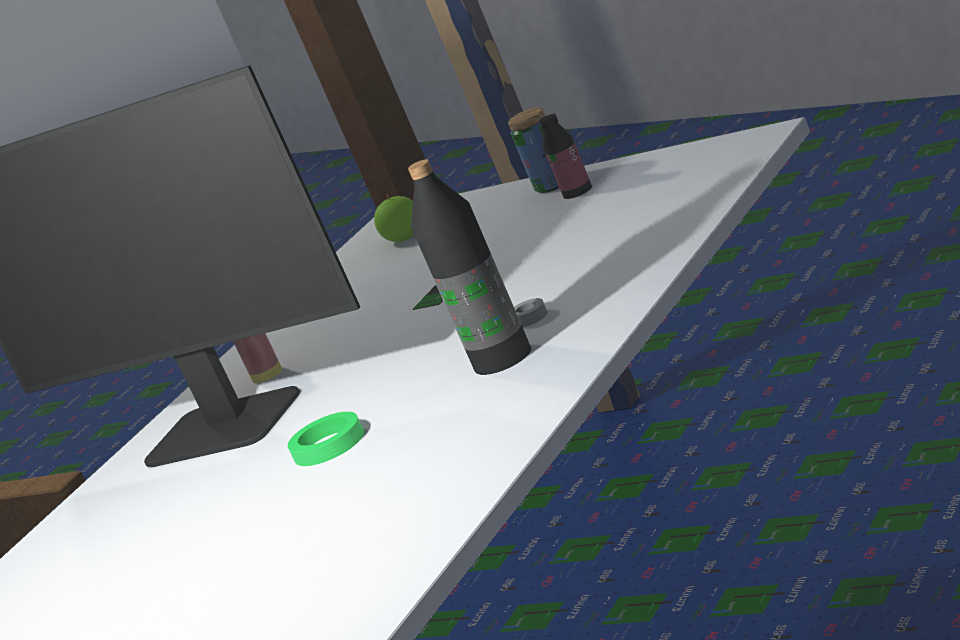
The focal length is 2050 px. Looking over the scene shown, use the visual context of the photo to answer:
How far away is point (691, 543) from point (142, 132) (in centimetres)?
168.0

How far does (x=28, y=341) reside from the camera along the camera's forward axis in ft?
10.350

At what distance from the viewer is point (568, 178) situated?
3.460 m

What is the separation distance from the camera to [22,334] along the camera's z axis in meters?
3.152

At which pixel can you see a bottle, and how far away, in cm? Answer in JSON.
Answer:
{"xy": [466, 274], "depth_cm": 282.8}

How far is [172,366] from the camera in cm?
658.1

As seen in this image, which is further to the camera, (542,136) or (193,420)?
(542,136)

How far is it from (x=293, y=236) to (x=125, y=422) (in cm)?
347.1

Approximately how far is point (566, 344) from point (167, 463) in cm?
64.8

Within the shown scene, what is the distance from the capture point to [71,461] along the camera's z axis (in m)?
6.122

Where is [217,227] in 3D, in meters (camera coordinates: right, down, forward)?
(-0.377, -0.133, 2.944)

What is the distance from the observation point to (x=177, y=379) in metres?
6.438

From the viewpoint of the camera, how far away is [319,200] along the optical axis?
7744 millimetres

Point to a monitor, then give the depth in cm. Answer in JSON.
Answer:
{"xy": [163, 252], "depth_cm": 299.5}

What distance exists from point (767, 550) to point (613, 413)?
94.5 centimetres

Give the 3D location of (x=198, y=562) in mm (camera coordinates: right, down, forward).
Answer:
(-369, 318, 2685)

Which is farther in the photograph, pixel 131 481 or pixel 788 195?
pixel 788 195

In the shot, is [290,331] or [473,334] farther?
[290,331]

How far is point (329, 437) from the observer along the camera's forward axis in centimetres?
290.8
